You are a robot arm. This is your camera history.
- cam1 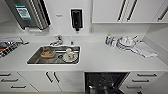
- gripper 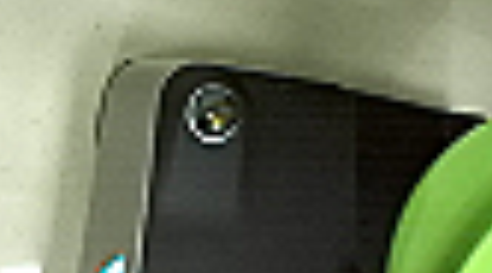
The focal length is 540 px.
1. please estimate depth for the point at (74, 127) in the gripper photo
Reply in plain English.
It's roughly 75.1 centimeters from the lens.
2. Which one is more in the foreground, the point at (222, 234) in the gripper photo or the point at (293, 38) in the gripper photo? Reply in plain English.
It looks like the point at (222, 234) in the gripper photo is nearer.
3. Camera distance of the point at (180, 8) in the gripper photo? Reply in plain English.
It's roughly 81.8 centimeters from the lens.
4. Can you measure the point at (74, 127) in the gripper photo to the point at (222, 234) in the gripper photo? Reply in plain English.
Looks like 34.2 centimeters.
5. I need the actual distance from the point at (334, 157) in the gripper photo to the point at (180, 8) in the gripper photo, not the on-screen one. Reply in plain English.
I get 38.6 centimeters.
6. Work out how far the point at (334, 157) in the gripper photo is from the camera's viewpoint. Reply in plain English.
Estimated at 56.5 centimeters.
